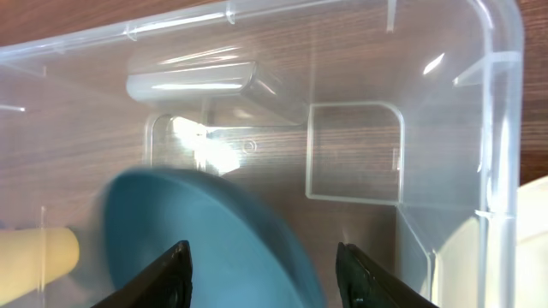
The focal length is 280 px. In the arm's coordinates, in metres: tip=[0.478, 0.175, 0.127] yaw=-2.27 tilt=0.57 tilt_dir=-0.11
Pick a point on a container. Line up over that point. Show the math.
Container: at (336, 102)
Going straight down, the gripper lands at: (329, 203)
Gap right in the picture ≈ 0.006 m
Gap up in the picture ≈ 0.080 m
Picture right, in the arm's axes = (cos(yaw), sin(yaw)) = (cos(-2.27), sin(-2.27)) = (-0.644, -0.765)
Picture up, in the arm's axes = (-sin(yaw), cos(yaw)) = (0.765, -0.644)
Move = gap right × picture right + gap up × picture up = 0.006 × (-0.644, -0.765) + 0.080 × (0.765, -0.644) = (0.057, -0.056) m
New position = tip + move = (0.478, 0.175) + (0.057, -0.056) = (0.535, 0.119) m
Length of the move = √(0.057² + (-0.056)²) = 0.080 m
Lined up before moving (within 0.02 m)? 0.080 ≥ 0.02, so no
